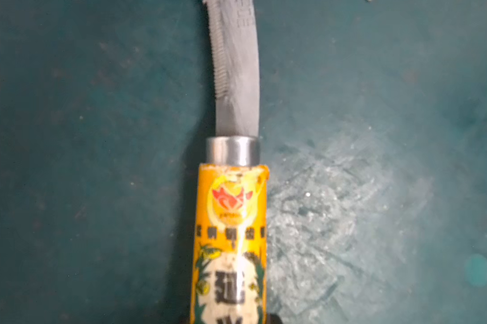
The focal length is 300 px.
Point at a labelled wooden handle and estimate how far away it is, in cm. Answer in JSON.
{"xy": [230, 242], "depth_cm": 7.3}
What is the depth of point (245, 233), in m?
0.074
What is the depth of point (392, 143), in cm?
10.7
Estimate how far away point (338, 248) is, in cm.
10.4
